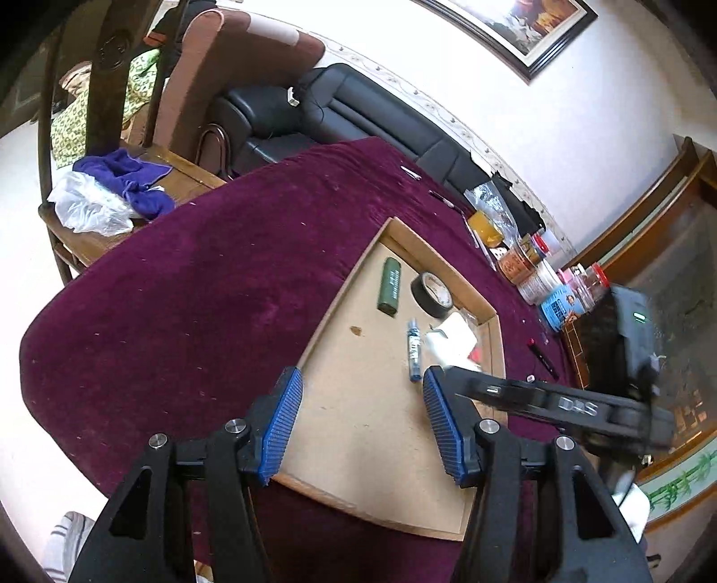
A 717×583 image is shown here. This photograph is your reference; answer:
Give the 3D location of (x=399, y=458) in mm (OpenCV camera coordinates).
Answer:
(29, 117, 180)

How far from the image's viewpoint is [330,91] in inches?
47.19

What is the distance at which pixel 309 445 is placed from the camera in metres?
0.151

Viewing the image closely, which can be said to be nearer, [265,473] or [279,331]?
[265,473]

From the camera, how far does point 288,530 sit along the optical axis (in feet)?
0.357

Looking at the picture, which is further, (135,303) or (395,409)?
(395,409)

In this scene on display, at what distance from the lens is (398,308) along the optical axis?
27.8 cm

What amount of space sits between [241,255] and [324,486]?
174 millimetres

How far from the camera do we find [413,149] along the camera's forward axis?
4.398 feet

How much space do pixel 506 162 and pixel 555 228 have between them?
2.070ft

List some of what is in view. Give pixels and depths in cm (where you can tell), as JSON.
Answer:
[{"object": "shallow wooden tray", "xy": [344, 294]}, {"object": "table", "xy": [188, 323], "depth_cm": 14.5}]

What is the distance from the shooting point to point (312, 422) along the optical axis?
0.162 m

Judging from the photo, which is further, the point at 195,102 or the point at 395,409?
the point at 195,102

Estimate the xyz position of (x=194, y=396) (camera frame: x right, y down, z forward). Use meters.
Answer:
(-0.091, 0.052, 0.125)

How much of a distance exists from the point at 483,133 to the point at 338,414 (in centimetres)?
183.2

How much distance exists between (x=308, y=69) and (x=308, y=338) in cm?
171.7

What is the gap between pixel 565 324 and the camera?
0.572m

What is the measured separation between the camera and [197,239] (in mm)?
178
